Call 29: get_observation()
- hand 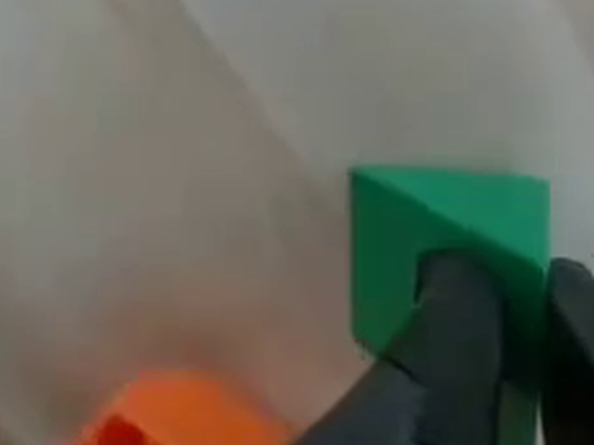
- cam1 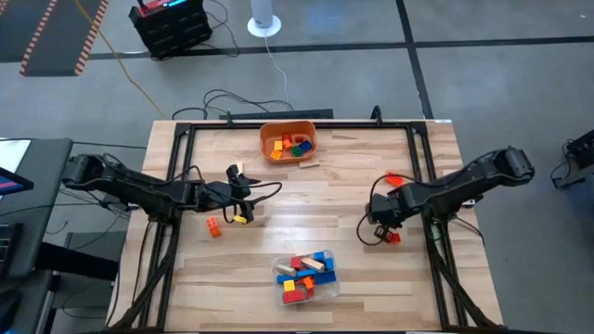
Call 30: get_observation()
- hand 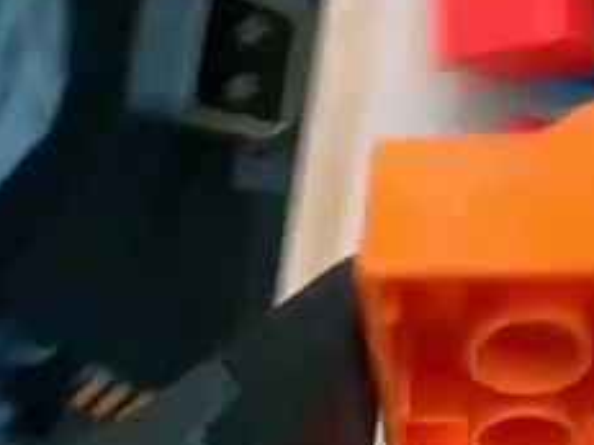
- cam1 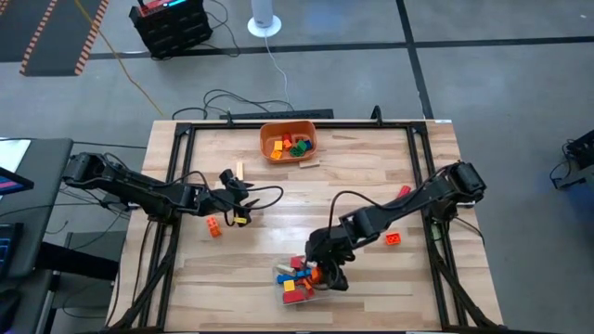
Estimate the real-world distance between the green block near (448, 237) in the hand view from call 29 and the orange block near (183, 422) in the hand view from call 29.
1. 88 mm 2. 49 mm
2
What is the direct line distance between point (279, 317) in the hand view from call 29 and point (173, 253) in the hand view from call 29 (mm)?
19 mm
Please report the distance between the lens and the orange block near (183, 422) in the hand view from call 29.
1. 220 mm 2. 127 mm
2
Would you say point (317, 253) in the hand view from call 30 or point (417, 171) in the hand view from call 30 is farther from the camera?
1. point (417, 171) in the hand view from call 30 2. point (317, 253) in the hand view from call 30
2
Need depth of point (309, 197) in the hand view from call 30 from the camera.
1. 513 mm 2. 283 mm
2
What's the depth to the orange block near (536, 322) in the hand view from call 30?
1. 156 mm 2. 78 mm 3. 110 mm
2
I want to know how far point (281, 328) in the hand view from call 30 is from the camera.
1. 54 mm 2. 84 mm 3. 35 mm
2
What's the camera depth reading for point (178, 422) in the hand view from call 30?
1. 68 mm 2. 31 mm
1
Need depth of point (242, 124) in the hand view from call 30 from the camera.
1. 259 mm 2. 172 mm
1
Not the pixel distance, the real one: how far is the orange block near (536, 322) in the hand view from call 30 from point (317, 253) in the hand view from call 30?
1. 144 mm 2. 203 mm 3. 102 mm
2
